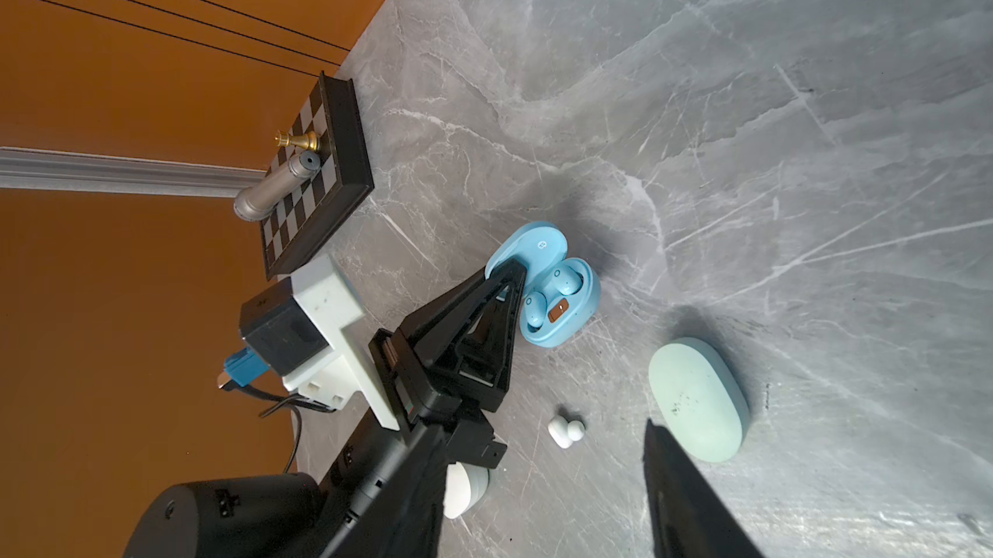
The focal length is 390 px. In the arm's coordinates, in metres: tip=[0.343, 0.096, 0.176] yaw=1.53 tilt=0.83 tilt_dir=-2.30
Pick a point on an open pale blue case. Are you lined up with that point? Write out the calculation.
Open pale blue case: at (545, 336)
Going straight down, the gripper lands at: (738, 329)
Offset right in the picture ≈ -0.094 m
Offset up in the picture ≈ -0.008 m
Picture right, in the arm's axes = (cos(yaw), sin(yaw)) = (cos(1.53), sin(1.53)) = (0.041, 0.999)
Picture up, in the arm's axes = (-sin(yaw), cos(yaw)) = (-0.999, 0.041)
Move = offset right * picture right + offset up * picture up = -0.094 * (0.041, 0.999) + (-0.008) * (-0.999, 0.041) = (0.004, -0.094) m
Goal = tip + move = (0.343, 0.096) + (0.004, -0.094) = (0.347, 0.002) m
Length of the move = sqrt(0.004^2 + (-0.094)^2) = 0.094 m
Lined up (within 0.02 m)? 0.094 >= 0.02, so no
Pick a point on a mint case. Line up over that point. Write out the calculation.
Mint case: at (697, 397)
Going straight down, the gripper lands at: (738, 329)
Offset right in the picture ≈ -0.014 m
Offset up in the picture ≈ -0.031 m
Picture right, in the arm's axes = (cos(yaw), sin(yaw)) = (cos(1.53), sin(1.53)) = (0.041, 0.999)
Picture up, in the arm's axes = (-sin(yaw), cos(yaw)) = (-0.999, 0.041)
Move = offset right * picture right + offset up * picture up = -0.014 * (0.041, 0.999) + (-0.031) * (-0.999, 0.041) = (0.030, -0.015) m
Goal = tip + move = (0.343, 0.096) + (0.030, -0.015) = (0.373, 0.081) m
Length of the move = sqrt(0.030^2 + (-0.015)^2) = 0.034 m
Lined up already (within 0.02 m)? 0.034 >= 0.02, so no
